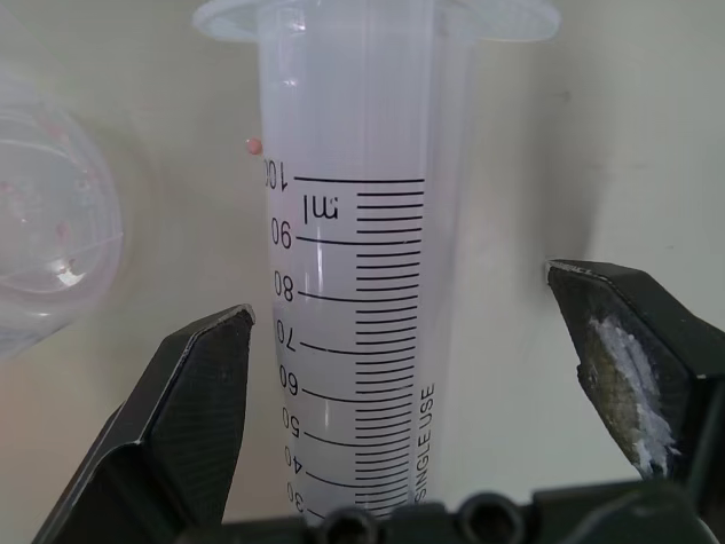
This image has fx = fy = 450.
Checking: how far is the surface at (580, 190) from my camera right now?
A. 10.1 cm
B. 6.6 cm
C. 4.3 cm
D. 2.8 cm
A. 10.1 cm
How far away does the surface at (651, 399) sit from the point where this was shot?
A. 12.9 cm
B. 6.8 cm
B. 6.8 cm
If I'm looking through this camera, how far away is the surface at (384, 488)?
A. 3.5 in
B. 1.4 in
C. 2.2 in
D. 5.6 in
A. 3.5 in
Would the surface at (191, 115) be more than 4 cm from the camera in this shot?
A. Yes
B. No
A. Yes
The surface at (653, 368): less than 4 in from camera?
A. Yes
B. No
A. Yes
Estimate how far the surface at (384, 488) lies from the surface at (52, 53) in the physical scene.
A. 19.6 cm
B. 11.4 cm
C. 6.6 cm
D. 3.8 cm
B. 11.4 cm
